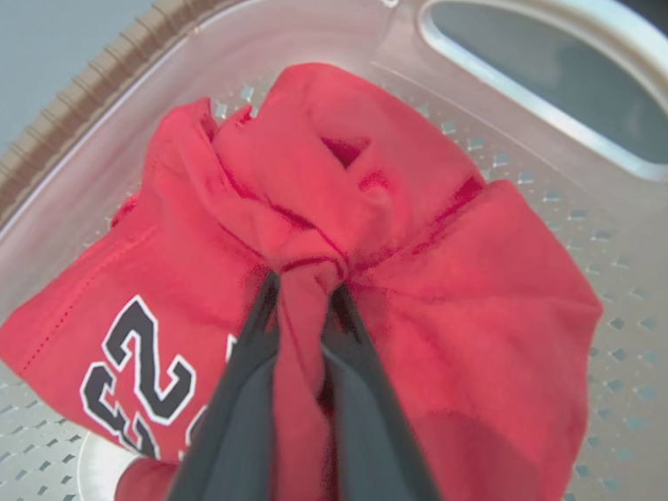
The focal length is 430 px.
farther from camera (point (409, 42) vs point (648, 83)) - Point (409, 42)
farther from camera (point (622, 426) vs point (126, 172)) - Point (622, 426)
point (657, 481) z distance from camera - 6 inches
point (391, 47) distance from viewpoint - 6 inches
